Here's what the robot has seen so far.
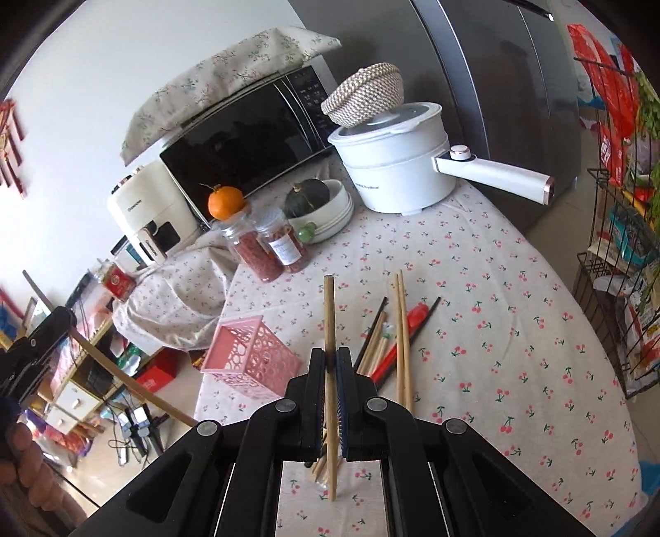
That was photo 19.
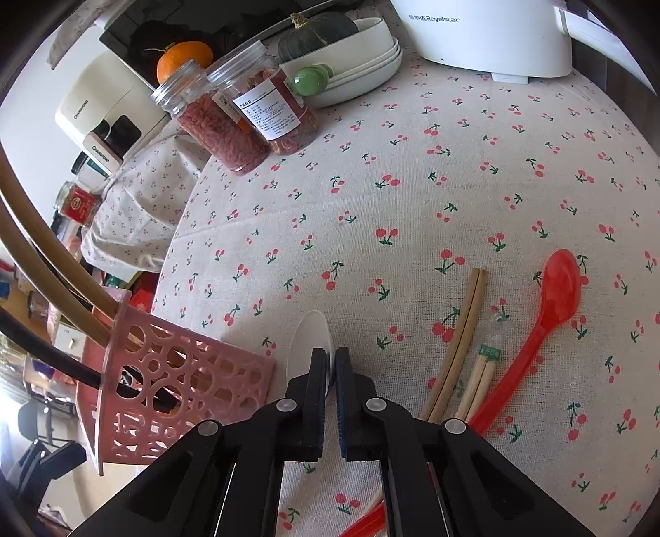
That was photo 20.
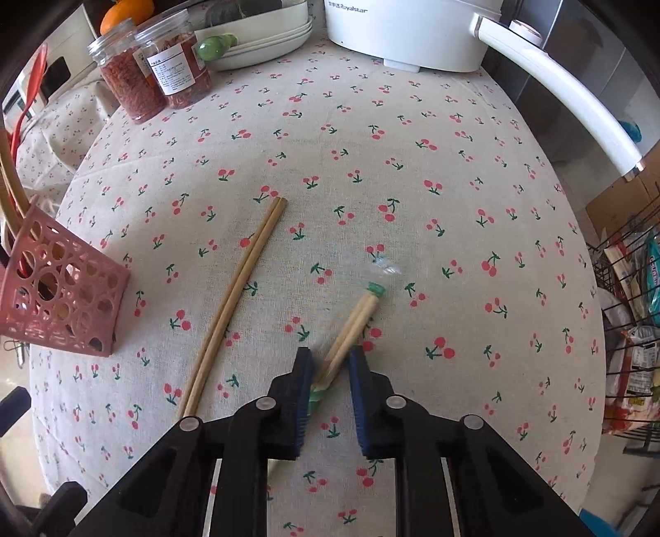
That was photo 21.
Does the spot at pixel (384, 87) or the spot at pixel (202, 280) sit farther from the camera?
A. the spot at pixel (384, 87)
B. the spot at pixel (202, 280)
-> A.
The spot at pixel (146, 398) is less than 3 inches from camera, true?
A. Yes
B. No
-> B.
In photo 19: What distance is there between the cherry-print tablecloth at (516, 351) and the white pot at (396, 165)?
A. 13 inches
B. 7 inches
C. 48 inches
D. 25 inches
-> A.
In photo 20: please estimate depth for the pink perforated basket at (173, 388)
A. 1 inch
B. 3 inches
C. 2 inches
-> B.
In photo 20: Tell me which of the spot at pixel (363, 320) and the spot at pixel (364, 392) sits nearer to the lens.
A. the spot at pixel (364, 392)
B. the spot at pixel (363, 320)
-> A.
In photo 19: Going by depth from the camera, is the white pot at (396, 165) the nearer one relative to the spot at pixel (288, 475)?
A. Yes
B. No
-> B.
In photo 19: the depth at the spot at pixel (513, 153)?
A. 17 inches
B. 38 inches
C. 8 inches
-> A.
